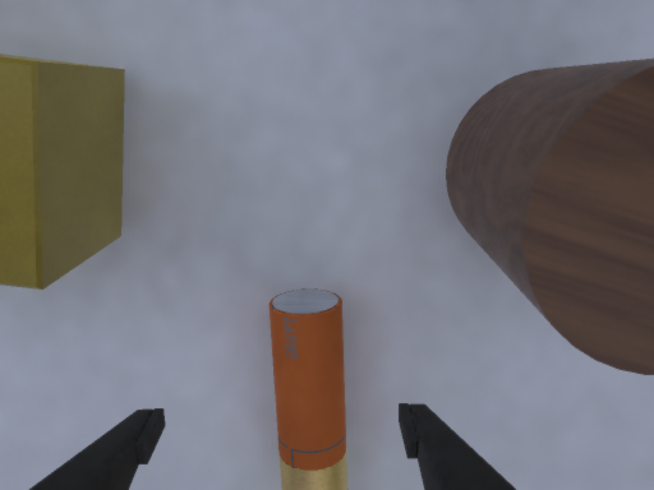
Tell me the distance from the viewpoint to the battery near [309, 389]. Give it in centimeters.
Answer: 13.5
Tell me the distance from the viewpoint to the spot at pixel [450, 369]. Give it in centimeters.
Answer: 15.3
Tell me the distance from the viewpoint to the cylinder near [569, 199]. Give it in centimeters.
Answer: 7.9
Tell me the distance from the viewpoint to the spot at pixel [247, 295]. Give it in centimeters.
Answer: 14.8
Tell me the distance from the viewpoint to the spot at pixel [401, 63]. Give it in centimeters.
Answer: 13.2
